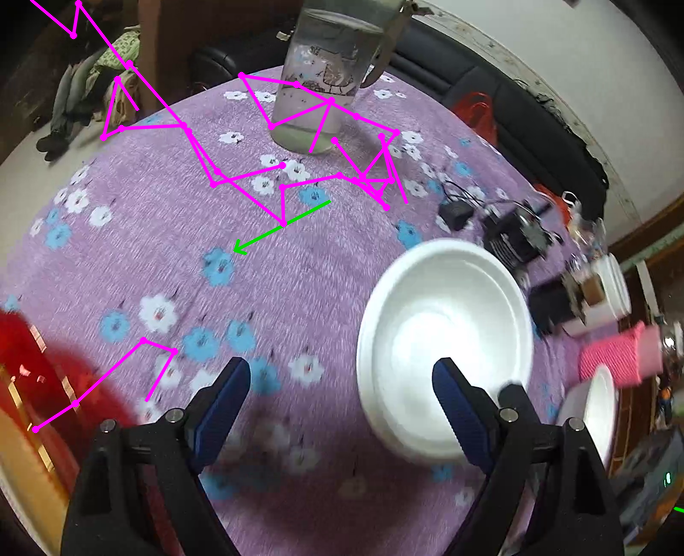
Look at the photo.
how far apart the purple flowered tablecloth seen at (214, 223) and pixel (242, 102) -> 6.2 inches.
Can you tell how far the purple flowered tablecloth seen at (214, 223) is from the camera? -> 6.3 inches.
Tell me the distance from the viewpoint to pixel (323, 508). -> 4.7 inches.
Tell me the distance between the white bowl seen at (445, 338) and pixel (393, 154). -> 7.7 inches.
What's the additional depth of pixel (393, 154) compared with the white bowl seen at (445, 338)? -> 3.2 inches.
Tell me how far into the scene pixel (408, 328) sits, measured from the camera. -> 6.6 inches.
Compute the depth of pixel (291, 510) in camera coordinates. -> 4.4 inches.
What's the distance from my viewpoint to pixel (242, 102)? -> 8.3 inches.
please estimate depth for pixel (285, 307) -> 6.3 inches.
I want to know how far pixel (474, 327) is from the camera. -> 6.7 inches.
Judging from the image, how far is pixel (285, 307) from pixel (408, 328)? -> 3.2 inches.
